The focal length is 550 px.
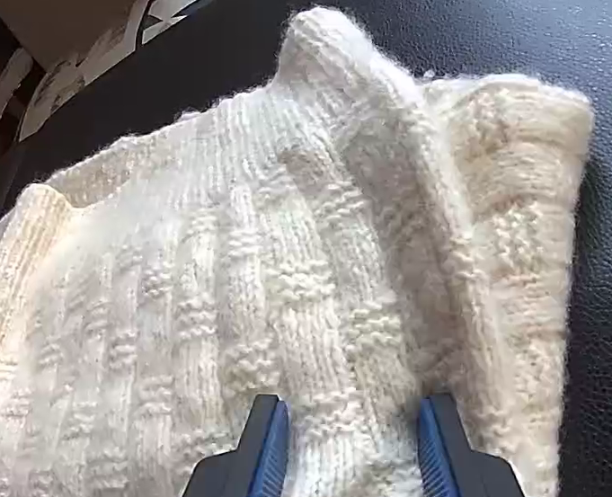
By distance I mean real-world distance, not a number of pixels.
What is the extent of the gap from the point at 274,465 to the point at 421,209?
7.1cm

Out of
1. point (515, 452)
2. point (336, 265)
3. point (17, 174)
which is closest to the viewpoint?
point (515, 452)

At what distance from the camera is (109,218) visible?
0.23 metres

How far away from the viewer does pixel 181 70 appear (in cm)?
36.1

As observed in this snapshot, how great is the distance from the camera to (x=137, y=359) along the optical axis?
0.542ft

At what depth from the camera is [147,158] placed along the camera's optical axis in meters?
0.24

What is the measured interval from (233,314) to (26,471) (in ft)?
0.31

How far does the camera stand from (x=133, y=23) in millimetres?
759

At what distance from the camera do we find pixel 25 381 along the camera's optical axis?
187 millimetres

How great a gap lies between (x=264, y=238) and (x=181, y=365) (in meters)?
0.04

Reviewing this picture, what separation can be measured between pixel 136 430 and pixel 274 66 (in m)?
0.21

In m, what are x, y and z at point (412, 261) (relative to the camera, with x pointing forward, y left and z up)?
(0.135, -0.026, -0.003)

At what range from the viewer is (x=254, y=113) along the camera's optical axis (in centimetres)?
21.2

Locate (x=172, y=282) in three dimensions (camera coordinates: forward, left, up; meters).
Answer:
(0.175, 0.043, -0.011)

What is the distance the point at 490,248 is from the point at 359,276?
0.04 meters

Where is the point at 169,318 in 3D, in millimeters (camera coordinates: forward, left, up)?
(167, 42, -21)

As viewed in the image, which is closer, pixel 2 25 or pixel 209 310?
pixel 209 310

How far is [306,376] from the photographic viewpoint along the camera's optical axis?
0.438 ft

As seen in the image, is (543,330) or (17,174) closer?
(543,330)

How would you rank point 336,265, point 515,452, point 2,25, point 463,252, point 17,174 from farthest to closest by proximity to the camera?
point 2,25 → point 17,174 → point 336,265 → point 463,252 → point 515,452

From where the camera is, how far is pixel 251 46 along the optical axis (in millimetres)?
319

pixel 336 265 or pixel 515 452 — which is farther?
pixel 336 265

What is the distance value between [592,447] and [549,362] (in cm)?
2.7
